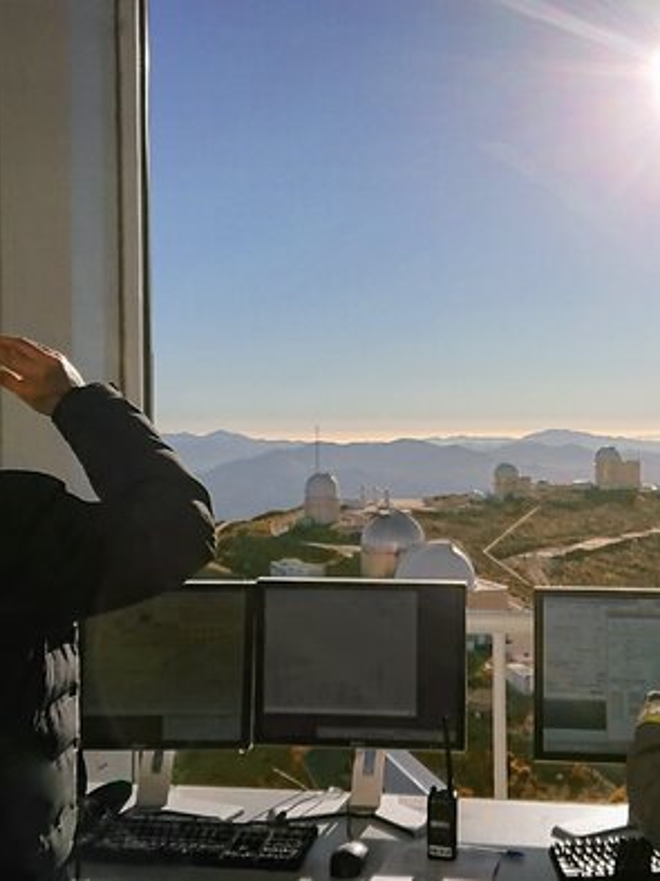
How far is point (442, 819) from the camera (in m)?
2.055
